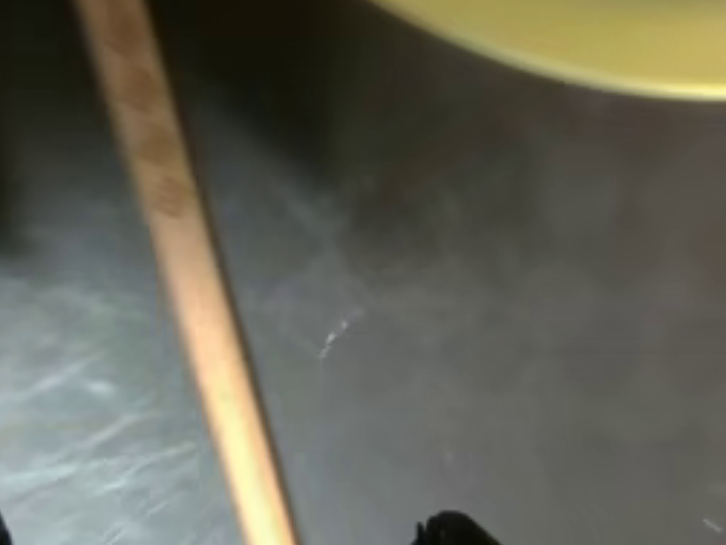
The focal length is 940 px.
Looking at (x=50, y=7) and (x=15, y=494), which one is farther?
(x=15, y=494)

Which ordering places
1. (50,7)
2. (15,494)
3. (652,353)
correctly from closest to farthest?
(50,7)
(15,494)
(652,353)

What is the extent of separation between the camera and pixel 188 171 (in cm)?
12.1

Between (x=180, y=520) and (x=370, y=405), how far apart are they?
34 mm

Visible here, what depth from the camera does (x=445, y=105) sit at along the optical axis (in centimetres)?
12.8

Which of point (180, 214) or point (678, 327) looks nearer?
point (180, 214)

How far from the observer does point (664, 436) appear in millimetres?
159

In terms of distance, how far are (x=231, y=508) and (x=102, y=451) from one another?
0.022m

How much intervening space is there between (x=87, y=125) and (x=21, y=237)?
1.8 centimetres

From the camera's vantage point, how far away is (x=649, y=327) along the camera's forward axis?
150 millimetres

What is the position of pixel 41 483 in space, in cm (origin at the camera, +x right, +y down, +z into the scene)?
(-4.7, 3.1, 13.2)

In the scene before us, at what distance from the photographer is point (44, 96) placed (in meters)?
0.112

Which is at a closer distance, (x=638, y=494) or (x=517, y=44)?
(x=517, y=44)

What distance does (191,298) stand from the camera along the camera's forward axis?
12.7cm

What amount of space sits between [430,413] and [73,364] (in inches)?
2.12

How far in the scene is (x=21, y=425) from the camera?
0.420 ft

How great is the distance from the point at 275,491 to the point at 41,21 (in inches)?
3.02

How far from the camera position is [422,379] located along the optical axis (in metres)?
0.143

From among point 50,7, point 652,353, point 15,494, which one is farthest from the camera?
point 652,353

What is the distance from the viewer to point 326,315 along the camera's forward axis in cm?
13.5

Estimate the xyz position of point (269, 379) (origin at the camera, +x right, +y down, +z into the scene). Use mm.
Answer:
(-14, 15, 136)

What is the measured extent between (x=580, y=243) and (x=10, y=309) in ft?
0.266

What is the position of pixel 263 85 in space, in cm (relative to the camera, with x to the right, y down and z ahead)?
(-1.3, -2.4, 12.0)
